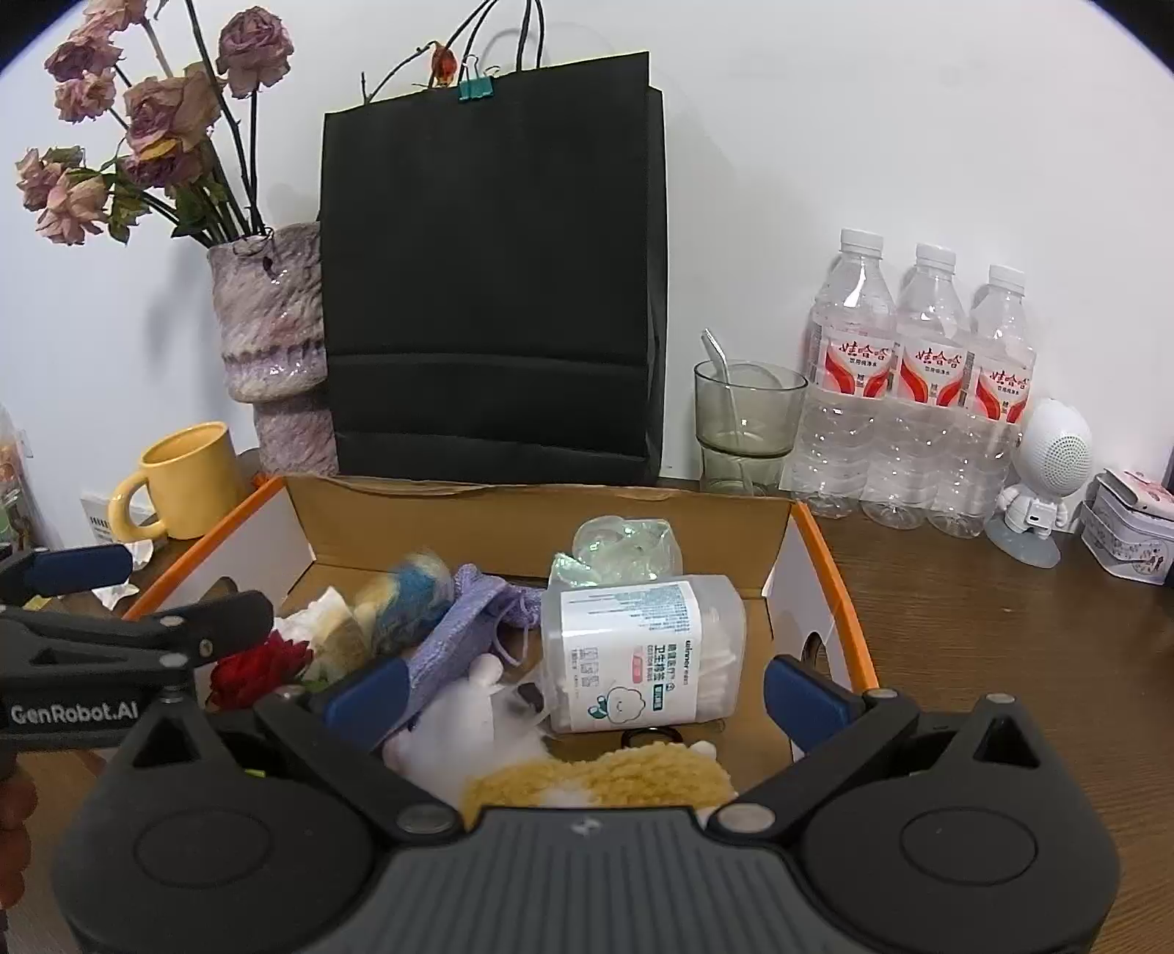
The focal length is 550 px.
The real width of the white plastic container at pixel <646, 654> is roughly 8.2 cm.
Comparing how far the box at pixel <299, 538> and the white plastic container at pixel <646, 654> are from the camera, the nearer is the white plastic container.
